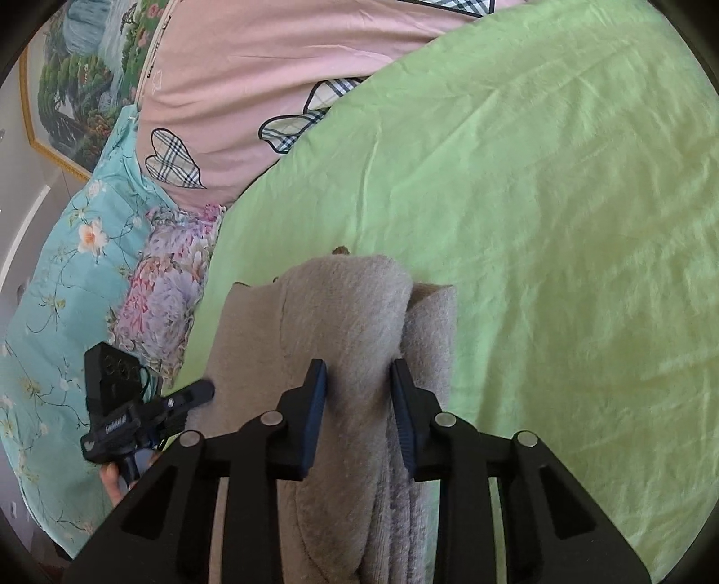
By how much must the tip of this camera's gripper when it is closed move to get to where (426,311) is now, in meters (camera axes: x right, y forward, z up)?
(0.033, 0.005, 0.029)

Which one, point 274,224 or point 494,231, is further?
point 274,224

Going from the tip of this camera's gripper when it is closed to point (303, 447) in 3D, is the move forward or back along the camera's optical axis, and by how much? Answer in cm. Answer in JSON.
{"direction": "back", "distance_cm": 6.0}

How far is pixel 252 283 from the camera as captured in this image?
341mm

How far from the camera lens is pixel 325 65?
26.4 centimetres

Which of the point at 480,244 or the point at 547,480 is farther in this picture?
the point at 480,244

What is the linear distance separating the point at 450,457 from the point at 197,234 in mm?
702

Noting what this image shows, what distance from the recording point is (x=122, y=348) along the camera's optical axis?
0.492 meters

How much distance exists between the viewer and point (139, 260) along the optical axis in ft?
1.791

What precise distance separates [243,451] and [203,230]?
673mm

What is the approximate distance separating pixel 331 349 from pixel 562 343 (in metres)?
0.110

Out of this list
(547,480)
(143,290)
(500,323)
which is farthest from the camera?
(143,290)

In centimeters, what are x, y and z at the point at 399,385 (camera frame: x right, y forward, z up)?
(1.6, 9.8, -3.3)

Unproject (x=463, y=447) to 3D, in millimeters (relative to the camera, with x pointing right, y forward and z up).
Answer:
(29, 64, -42)

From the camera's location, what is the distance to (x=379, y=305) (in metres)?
0.126

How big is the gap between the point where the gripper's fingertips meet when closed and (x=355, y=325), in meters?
0.024

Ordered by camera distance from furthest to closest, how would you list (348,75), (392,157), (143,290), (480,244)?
1. (143,290)
2. (348,75)
3. (392,157)
4. (480,244)

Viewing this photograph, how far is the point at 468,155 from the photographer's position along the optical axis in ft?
0.571

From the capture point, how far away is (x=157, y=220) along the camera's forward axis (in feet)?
1.955

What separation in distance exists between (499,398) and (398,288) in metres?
0.075

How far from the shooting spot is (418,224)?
0.191 metres

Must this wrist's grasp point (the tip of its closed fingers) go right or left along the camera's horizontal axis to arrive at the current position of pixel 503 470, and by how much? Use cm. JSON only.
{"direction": "right", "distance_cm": 4.2}

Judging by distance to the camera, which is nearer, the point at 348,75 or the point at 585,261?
the point at 585,261

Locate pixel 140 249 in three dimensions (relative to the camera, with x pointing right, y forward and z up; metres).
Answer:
(-0.571, 0.558, 0.121)

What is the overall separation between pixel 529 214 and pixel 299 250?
21.7 cm

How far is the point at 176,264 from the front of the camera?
551 mm

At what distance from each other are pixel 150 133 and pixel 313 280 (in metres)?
0.575
